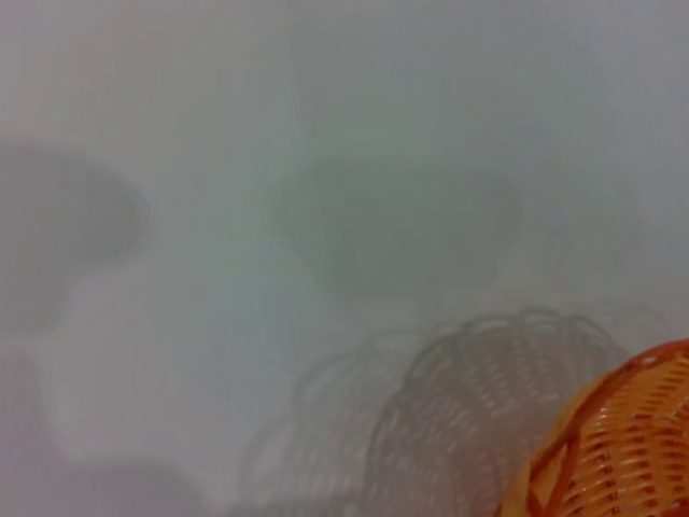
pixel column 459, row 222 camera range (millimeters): 272
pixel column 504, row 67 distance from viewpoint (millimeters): 313
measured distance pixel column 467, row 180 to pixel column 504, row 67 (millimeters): 70
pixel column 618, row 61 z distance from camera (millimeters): 370
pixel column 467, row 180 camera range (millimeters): 281
